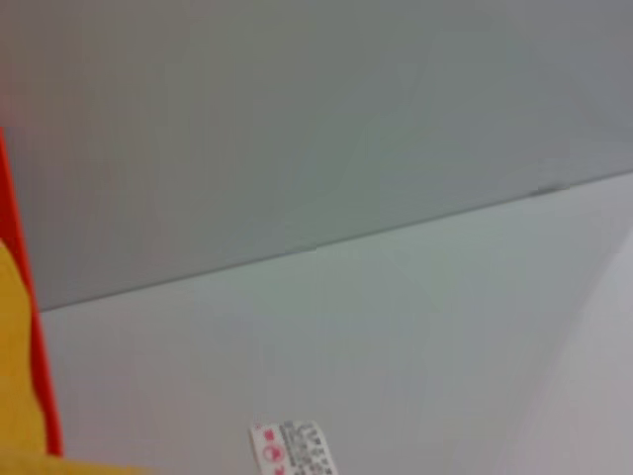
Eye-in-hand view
<question>Which one is less deep in the scene, the surface at (71, 392) or the surface at (439, 215)?
A) the surface at (439, 215) B) the surface at (71, 392)</question>
<answer>B</answer>
<question>I'd like the distance from the camera to the surface at (400, 395).
A) 32.3 cm B) 18.6 cm C) 97.7 cm D) 56.2 cm</question>
<answer>D</answer>
<question>What is the Euclidean distance between the surface at (439, 215) and the surface at (468, 338)?
A) 21.1 cm B) 2.3 cm C) 10.1 cm D) 4.9 cm</question>
<answer>A</answer>
<question>Judge whether the surface at (468, 338) lies more than 26 cm away from the camera.
A) No B) Yes</question>
<answer>B</answer>
<question>Depth of the surface at (335, 378) from the viewer?
A) 27.9 cm B) 13.4 cm C) 58.0 cm</question>
<answer>C</answer>
<question>Depth of the surface at (291, 86) from the viewer?
A) 110.3 cm B) 33.5 cm C) 60.7 cm D) 18.4 cm</question>
<answer>C</answer>
<question>Can you tell if the surface at (254, 350) is more than 100 cm away from the camera?
A) Yes B) No</question>
<answer>B</answer>
